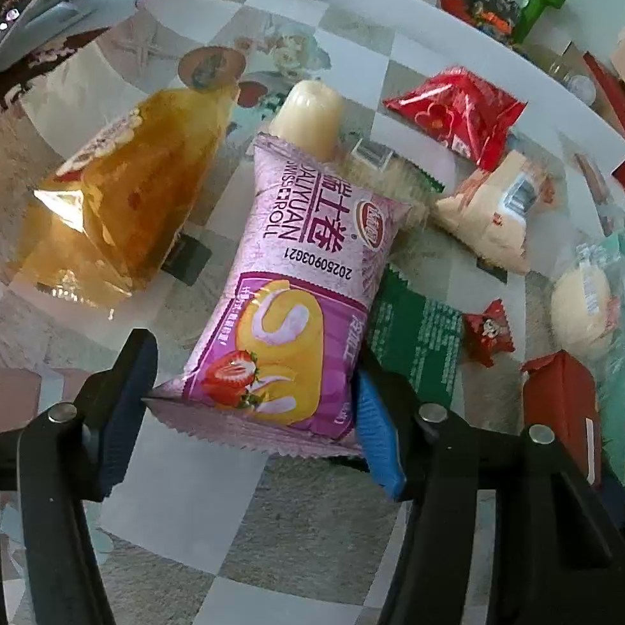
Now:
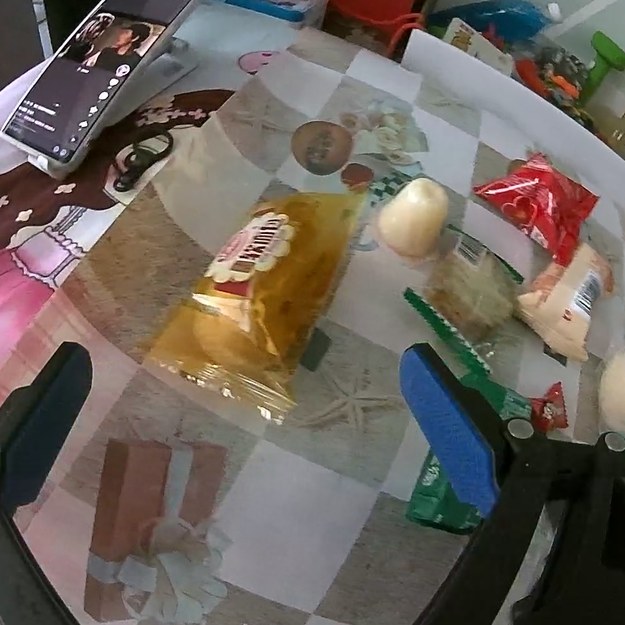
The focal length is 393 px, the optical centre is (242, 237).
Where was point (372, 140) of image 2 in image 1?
[267, 60]
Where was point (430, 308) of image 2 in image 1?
hidden
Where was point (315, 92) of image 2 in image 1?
[209, 20]
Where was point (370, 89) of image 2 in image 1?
[269, 16]
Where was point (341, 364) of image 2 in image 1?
[221, 276]
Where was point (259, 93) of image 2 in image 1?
[147, 23]
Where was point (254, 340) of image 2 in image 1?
[88, 230]
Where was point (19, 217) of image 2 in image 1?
out of view
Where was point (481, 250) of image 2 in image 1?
[386, 152]
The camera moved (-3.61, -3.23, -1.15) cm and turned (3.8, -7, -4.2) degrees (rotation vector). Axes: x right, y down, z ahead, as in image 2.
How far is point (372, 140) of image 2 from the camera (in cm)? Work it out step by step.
In image 1: (267, 60)
Lens distortion: too large to triangulate
Depth by eye ≈ 26.2 cm
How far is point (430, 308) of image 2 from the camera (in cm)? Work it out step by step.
In image 1: hidden, so can't triangulate
Depth by eye ≈ 17.9 cm
